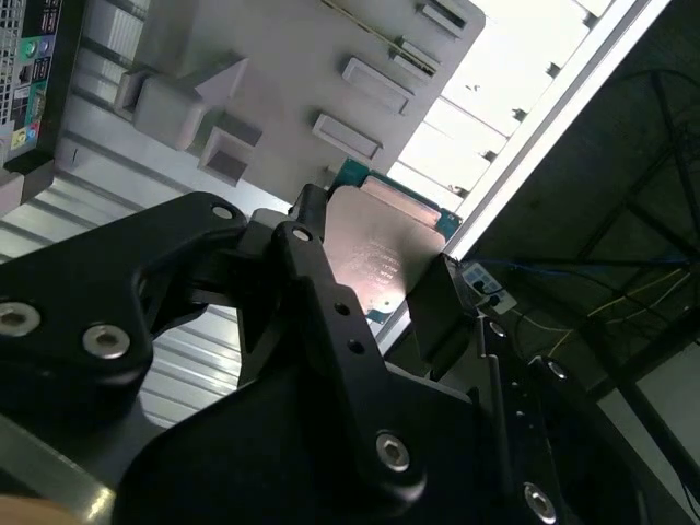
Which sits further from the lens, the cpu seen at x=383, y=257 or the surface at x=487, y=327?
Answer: cpu seen at x=383, y=257
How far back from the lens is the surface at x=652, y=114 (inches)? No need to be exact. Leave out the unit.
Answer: 45
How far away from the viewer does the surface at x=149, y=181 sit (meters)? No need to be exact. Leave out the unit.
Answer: 0.39
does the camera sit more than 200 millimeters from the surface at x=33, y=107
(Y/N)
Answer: Y.
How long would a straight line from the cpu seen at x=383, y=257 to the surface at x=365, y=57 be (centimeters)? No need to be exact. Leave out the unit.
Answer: 24
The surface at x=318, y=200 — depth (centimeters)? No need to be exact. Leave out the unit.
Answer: 13
